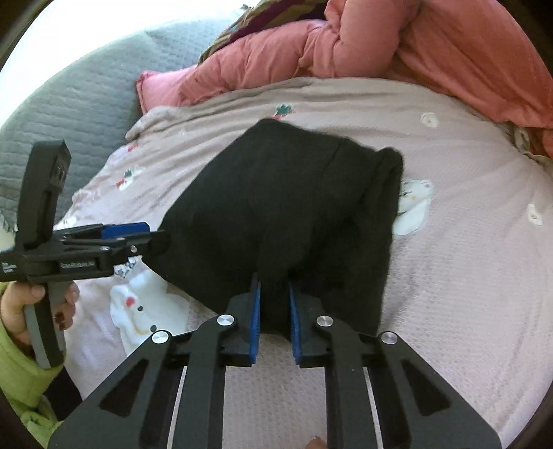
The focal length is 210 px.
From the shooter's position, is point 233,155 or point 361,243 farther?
point 233,155

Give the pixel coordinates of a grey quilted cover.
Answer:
(76, 104)

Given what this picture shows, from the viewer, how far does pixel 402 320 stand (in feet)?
0.395

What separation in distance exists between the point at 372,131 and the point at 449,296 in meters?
0.248

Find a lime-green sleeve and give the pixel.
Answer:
(20, 380)

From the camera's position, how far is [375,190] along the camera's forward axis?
17.2 centimetres

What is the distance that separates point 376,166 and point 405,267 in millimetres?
98

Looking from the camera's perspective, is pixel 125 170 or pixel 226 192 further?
pixel 125 170

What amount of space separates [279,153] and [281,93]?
329 mm

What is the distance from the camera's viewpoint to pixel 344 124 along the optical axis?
0.293 m

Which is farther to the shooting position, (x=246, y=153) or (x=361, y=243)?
(x=246, y=153)

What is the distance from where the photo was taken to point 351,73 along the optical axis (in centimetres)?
34.5

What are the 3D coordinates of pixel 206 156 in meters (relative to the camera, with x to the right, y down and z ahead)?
(-0.129, -0.134, 0.372)

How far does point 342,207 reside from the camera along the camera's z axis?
15.4 centimetres

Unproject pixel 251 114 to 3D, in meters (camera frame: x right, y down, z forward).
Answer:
(-0.052, -0.250, 0.423)

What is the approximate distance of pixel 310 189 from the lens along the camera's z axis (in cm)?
16.1

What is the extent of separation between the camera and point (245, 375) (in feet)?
0.404

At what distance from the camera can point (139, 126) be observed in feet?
2.037

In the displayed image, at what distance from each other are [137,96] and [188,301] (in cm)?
100.1
